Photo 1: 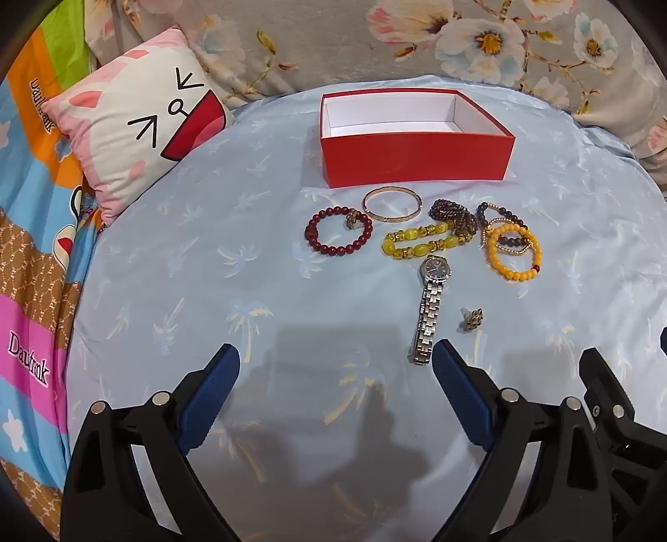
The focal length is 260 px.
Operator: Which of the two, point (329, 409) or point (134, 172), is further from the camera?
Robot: Of the pair point (329, 409) and point (134, 172), the one farther out is point (134, 172).
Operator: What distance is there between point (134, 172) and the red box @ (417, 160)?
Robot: In the real scene, point (134, 172) and the red box @ (417, 160) are separated by 473 mm, point to point.
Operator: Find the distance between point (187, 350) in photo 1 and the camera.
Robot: The depth of point (187, 350) in photo 1 is 188 mm.
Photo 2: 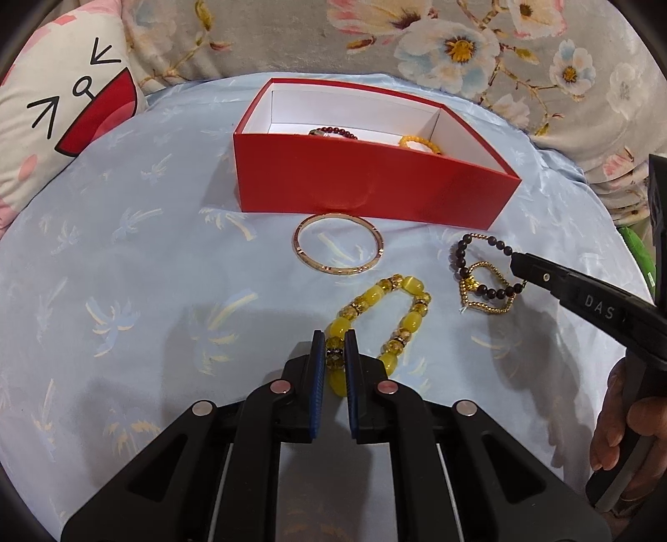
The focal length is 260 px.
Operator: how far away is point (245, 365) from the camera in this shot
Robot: Measured from the camera, point (245, 365) is 119 mm away.
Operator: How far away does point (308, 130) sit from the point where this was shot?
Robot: Relative to the camera, point (308, 130) sits at a depth of 282 mm.
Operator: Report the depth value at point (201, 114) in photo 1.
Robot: The picture puts point (201, 114) in photo 1 at a depth of 412 mm.
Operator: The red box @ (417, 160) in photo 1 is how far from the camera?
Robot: From the lens, the red box @ (417, 160) in photo 1 is about 251 mm away.
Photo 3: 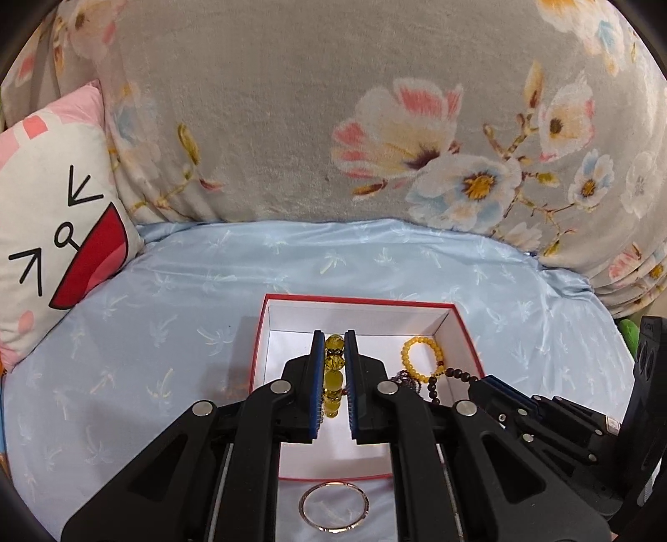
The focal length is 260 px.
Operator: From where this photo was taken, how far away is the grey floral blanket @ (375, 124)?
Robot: In camera coordinates, the grey floral blanket @ (375, 124) has a depth of 309 mm.
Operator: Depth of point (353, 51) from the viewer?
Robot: The depth at point (353, 51) is 225 mm.
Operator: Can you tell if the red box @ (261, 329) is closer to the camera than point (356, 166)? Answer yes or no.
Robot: yes
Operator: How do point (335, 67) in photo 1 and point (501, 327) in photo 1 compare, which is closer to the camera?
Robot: When point (335, 67) in photo 1 and point (501, 327) in photo 1 are compared by distance to the camera, the closer is point (501, 327) in photo 1.
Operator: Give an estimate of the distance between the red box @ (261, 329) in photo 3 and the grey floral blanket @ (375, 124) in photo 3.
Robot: The vector from the red box @ (261, 329) in photo 3 to the grey floral blanket @ (375, 124) in photo 3 has a length of 295 mm.
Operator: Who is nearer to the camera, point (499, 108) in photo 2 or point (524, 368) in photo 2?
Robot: From the camera's viewpoint, the closer of point (499, 108) in photo 2 and point (524, 368) in photo 2 is point (524, 368) in photo 2.
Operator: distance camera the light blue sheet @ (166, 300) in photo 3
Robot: The light blue sheet @ (166, 300) in photo 3 sits 298 mm from the camera.
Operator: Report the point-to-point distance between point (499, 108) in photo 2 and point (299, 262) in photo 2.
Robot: The distance separating point (499, 108) in photo 2 and point (299, 262) in photo 2 is roughly 628 mm.
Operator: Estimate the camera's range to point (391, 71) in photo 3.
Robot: Measured from the camera, point (391, 71) in photo 3 is 245 mm away.
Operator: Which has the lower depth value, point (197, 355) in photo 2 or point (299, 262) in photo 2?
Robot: Of point (299, 262) in photo 2 and point (197, 355) in photo 2, the one nearer the lens is point (197, 355) in photo 2.
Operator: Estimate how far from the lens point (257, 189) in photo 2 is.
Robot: Relative to the camera, point (257, 189) in photo 2 sits at a depth of 167 mm.
